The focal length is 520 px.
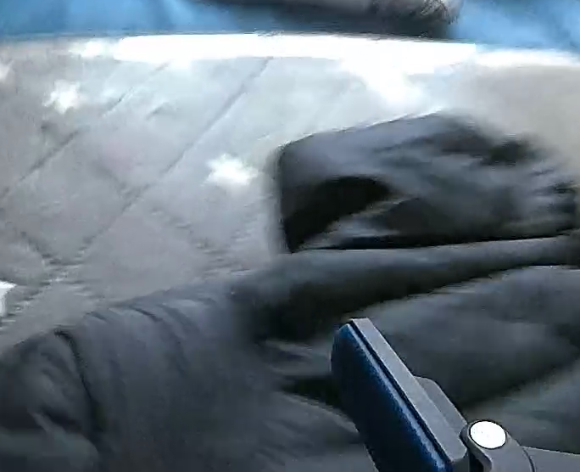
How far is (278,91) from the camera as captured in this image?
15.10 inches

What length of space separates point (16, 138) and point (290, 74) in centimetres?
21.4

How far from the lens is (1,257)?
252mm

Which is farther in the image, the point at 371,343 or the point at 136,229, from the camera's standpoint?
the point at 136,229

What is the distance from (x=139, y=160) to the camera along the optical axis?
313 millimetres

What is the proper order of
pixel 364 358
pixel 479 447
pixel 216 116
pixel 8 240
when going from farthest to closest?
pixel 216 116 → pixel 8 240 → pixel 364 358 → pixel 479 447

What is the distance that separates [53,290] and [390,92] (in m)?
0.303

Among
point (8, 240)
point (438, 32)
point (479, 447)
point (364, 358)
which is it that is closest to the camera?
point (479, 447)

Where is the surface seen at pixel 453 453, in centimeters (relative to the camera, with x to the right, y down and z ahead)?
(2.9, 3.5, 7.8)

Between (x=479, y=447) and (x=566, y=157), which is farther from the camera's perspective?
(x=566, y=157)

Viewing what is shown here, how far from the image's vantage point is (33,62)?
0.340 m

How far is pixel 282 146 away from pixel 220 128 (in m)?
0.050

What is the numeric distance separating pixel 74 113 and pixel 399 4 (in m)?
1.045

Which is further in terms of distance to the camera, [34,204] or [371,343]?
[34,204]

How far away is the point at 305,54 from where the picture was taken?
42.0cm

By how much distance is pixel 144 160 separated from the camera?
12.38 inches

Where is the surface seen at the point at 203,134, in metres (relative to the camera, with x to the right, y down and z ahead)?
(-0.057, -0.067, 0.339)

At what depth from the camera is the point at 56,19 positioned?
3.095 feet

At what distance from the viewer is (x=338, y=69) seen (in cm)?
41.9

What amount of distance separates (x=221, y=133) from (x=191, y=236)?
0.086 m

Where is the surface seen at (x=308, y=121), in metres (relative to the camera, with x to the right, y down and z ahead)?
(0.015, -0.081, 0.372)

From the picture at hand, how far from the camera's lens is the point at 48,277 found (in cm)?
25.5

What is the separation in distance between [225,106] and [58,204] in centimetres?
14.1
